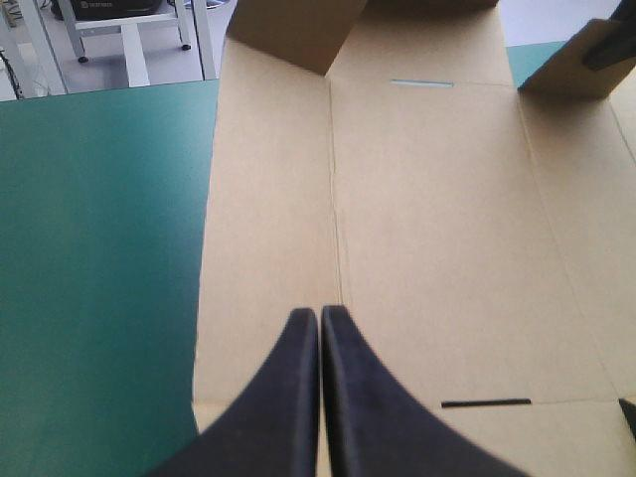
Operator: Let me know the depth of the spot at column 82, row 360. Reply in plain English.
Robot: Approximately 36.6 cm.
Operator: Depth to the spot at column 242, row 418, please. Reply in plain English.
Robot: Maybe 7.3 cm.
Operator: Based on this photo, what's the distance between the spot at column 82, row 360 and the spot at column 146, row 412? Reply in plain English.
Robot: It's about 7.0 cm.
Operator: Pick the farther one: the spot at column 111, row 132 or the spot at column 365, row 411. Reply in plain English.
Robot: Looks like the spot at column 111, row 132.
